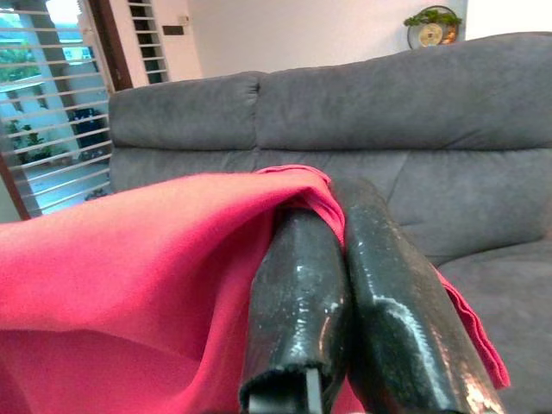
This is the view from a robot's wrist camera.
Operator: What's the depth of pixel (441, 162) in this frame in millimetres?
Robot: 731 millimeters
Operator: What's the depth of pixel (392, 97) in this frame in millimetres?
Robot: 741 millimeters
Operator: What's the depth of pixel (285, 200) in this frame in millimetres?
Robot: 70 millimeters
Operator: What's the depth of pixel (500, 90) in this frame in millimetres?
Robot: 647 millimeters
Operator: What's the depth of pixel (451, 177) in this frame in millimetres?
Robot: 716 millimeters
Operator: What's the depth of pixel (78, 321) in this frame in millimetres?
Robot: 74 millimeters
